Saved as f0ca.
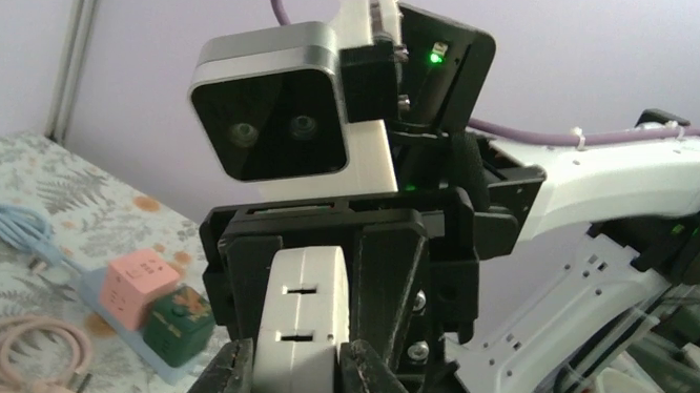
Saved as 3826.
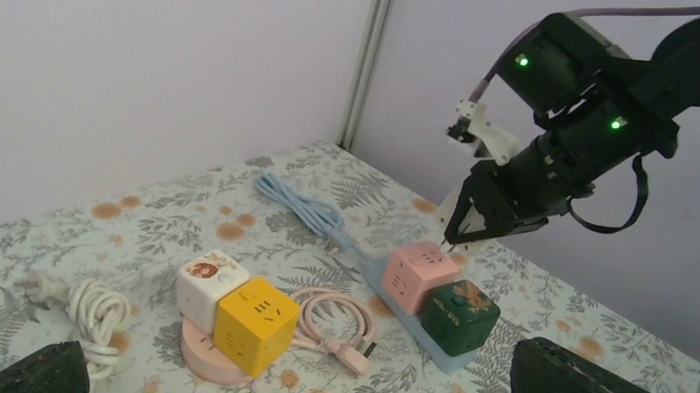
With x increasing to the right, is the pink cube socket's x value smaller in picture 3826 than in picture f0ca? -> no
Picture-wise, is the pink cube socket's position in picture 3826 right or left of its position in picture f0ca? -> right
